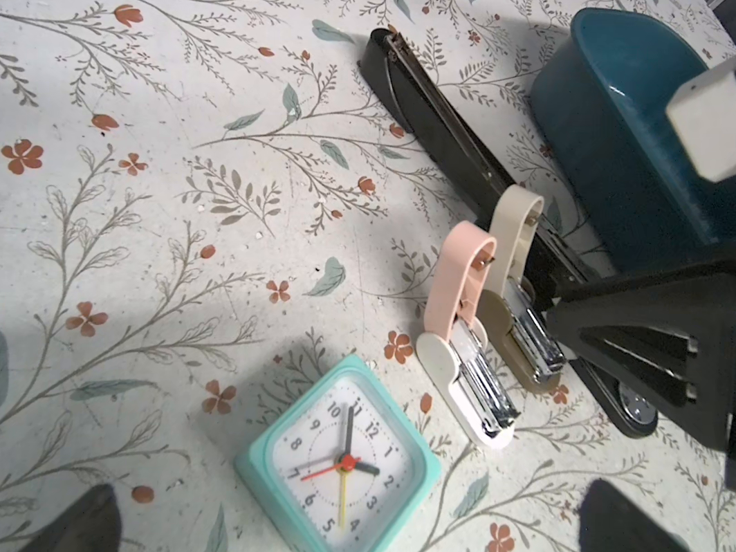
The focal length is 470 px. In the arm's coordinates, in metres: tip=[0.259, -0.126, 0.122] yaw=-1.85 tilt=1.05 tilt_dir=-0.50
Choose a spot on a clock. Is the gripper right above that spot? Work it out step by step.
Clock: at (341, 468)
Going straight down, the gripper lands at: (242, 527)
Error right in the image ≈ 0.032 m
Error up in the image ≈ 0.019 m
Image right, in the arm's axes = (cos(yaw), sin(yaw)) = (cos(-1.85), sin(-1.85)) = (-0.276, -0.961)
Image up, in the arm's axes = (-sin(yaw), cos(yaw)) = (0.961, -0.276)
Move = error right × image right + error up × image up = 0.032 × (-0.276, -0.961) + 0.019 × (0.961, -0.276) = (0.009, -0.036) m
Goal = tip + move = (0.259, -0.126) + (0.009, -0.036) = (0.268, -0.162) m
Distance to move = √(0.009² + (-0.036)²) = 0.037 m
Lined up (within 0.02 m)? 0.037 ≥ 0.02, so no
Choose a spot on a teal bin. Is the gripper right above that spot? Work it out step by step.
Teal bin: at (613, 122)
Going straight down, the gripper lands at: (242, 527)
Error right in the image ≈ 0.211 m
Error up in the image ≈ 0.216 m
Image right, in the arm's axes = (cos(yaw), sin(yaw)) = (cos(-1.85), sin(-1.85)) = (-0.276, -0.961)
Image up, in the arm's axes = (-sin(yaw), cos(yaw)) = (0.961, -0.276)
Move = error right × image right + error up × image up = 0.211 × (-0.276, -0.961) + 0.216 × (0.961, -0.276) = (0.149, -0.262) m
Goal = tip + move = (0.259, -0.126) + (0.149, -0.262) = (0.408, -0.388) m
Distance to move = √(0.149² + (-0.262)²) = 0.301 m
Lined up (within 0.02 m)? 0.301 ≥ 0.02, so no
